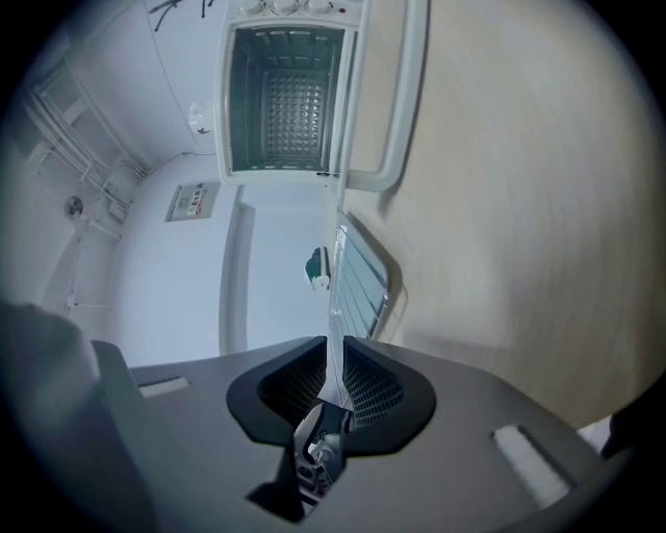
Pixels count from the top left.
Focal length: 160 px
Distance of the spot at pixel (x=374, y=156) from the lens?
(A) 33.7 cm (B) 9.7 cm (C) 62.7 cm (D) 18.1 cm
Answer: D
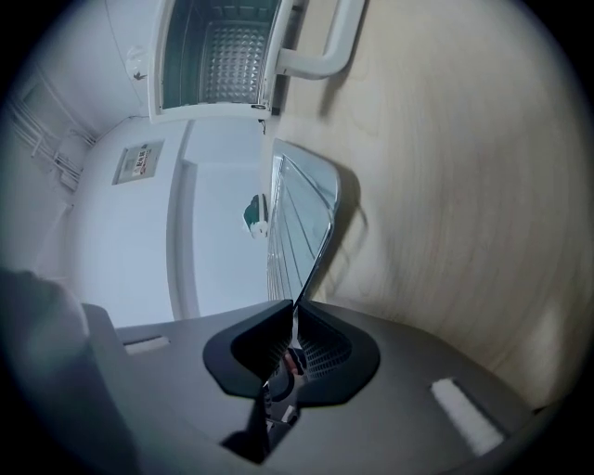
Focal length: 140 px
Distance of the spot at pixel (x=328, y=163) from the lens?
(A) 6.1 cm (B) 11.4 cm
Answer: B
